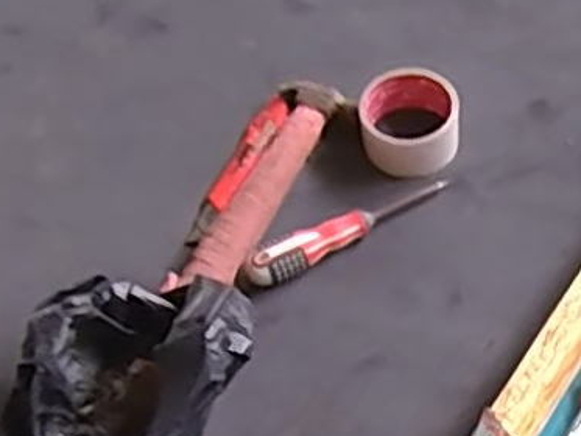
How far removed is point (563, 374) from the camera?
2.236 ft

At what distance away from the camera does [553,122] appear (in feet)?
2.757

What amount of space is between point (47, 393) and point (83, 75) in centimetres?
35.9

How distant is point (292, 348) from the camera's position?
759 mm

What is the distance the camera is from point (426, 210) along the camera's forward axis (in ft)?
2.639

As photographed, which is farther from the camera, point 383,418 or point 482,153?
point 482,153

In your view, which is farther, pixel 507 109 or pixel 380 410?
pixel 507 109

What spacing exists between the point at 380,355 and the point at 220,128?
268mm

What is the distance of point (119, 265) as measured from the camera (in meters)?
0.825

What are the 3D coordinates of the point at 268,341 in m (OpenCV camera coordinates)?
(-0.016, 0.097, 0.763)

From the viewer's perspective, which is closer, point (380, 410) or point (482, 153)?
point (380, 410)

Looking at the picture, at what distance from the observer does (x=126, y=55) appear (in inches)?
37.45

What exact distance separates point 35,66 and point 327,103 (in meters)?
0.282

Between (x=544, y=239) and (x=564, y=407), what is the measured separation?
0.483ft

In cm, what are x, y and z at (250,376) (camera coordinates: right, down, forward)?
(-3.0, 12.2, 75.2)

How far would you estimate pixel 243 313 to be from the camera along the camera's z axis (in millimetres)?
703

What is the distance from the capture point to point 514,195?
80.5cm

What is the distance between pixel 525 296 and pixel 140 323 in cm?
29.5

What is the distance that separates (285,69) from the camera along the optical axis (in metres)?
0.915

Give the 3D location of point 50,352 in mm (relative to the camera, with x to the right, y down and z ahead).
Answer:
(-159, 91, 677)

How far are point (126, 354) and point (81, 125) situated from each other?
0.824 ft
